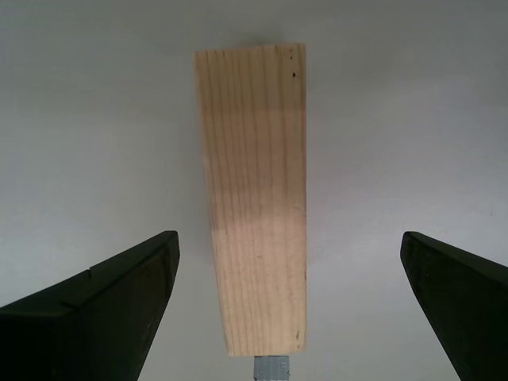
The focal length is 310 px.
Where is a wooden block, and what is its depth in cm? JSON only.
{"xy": [251, 89], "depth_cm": 10.0}
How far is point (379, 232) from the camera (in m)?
0.185
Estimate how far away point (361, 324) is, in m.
0.208
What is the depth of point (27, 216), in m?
0.186
